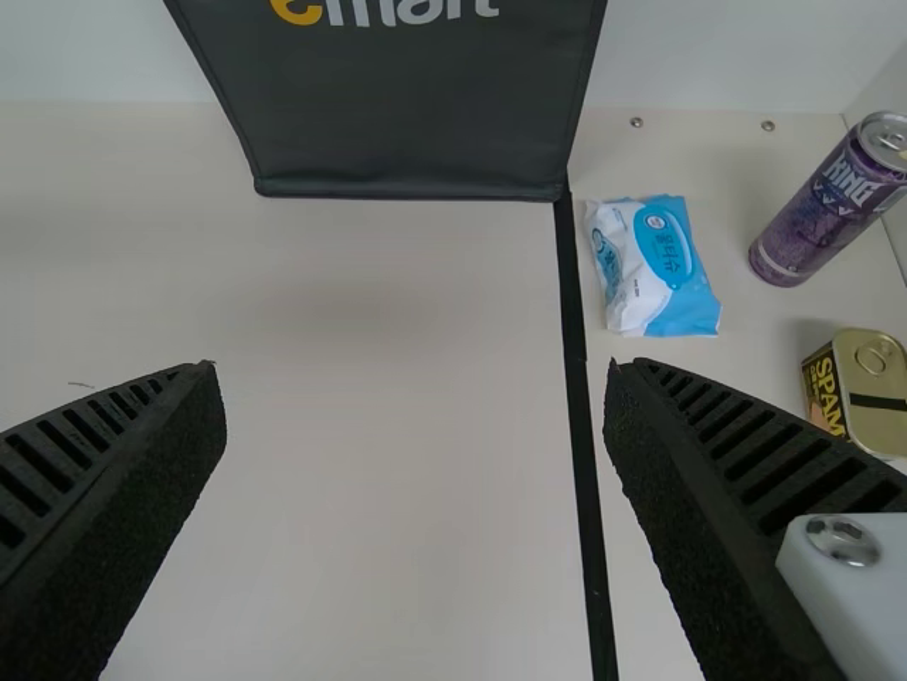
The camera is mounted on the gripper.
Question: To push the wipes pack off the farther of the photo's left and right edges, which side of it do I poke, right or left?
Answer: right

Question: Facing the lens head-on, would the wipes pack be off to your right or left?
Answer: left

